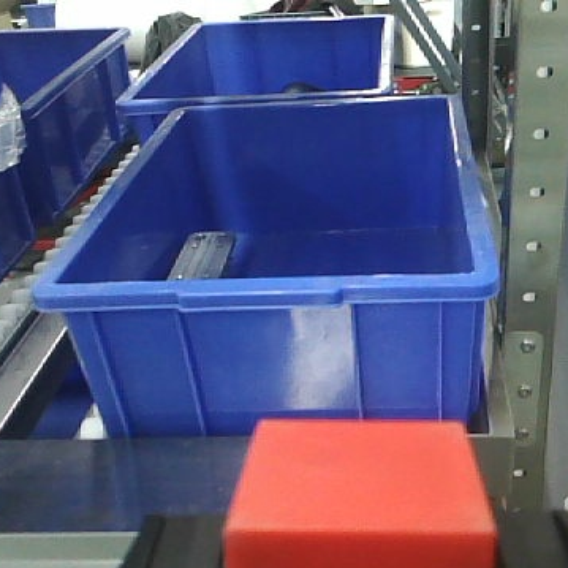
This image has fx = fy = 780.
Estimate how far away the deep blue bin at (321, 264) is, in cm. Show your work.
Real size ≈ 33.9 cm
Opposite edges: (41, 278), (496, 256)
Size in the image = √((496 − 41)² + (278 − 256)²) = 456 px
Depth = focal length × real size ÷ size in the image = 780 × 33.9 ÷ 456 = 58.0 cm
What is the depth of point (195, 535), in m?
0.101
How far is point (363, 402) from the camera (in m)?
0.616
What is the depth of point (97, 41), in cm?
118.1
